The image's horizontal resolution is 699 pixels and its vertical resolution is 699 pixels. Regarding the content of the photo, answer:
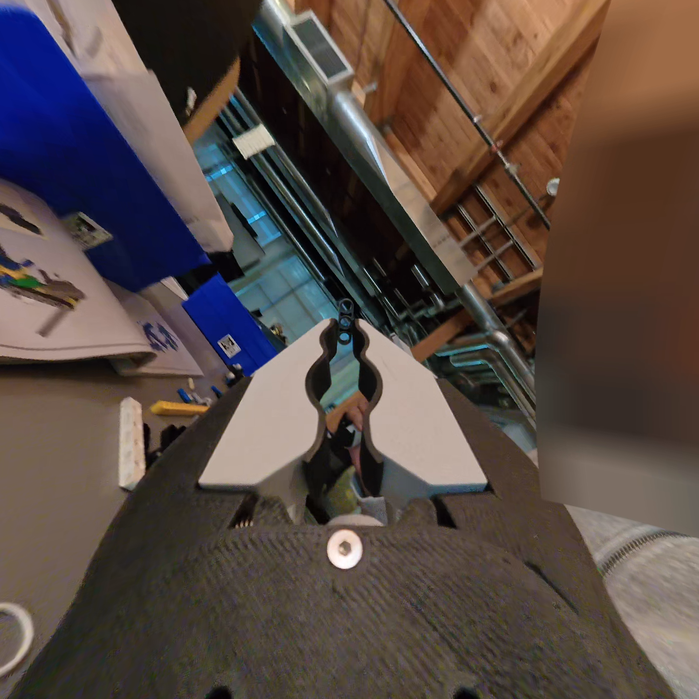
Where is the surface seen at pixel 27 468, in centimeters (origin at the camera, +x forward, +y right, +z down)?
(11.1, -12.2, 4.5)

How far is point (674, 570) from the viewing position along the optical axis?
0.510ft

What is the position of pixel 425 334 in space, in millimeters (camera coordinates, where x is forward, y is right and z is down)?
(4542, 1176, -234)

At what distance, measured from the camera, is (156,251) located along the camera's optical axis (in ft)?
1.039

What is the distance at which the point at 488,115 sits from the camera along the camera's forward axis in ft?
8.336

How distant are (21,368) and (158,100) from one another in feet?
0.585

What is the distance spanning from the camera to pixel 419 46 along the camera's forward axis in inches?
82.82

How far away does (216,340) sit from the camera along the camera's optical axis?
62.6 cm

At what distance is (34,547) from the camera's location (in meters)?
0.097

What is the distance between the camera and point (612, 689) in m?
0.037

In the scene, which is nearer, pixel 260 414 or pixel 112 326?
pixel 260 414

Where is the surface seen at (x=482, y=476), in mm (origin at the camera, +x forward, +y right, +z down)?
(66, 30, 28)

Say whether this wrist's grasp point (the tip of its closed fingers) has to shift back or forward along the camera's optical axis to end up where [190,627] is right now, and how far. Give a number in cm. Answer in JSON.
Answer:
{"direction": "back", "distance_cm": 11.1}

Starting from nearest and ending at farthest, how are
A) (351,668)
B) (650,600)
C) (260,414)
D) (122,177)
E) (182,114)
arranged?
1. (351,668)
2. (260,414)
3. (650,600)
4. (122,177)
5. (182,114)

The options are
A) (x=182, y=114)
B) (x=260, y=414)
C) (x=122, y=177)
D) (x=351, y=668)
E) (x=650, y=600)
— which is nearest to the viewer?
(x=351, y=668)

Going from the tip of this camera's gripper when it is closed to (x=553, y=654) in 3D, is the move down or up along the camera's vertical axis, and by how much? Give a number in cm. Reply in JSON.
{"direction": "down", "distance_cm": 5.6}

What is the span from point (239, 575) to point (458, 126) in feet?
12.114

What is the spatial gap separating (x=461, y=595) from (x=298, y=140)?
6.027 m

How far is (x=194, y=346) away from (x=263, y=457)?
18.73 inches

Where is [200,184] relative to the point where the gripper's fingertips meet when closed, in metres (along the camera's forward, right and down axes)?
(0.108, -0.133, -0.132)

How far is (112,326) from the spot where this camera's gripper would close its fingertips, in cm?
15.9

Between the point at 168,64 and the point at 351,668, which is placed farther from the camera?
the point at 168,64

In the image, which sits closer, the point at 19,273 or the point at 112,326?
the point at 19,273

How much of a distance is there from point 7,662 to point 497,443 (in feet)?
0.447

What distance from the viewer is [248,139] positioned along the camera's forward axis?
2659mm

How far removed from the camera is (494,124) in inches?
86.55

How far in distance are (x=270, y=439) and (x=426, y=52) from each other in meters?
3.007
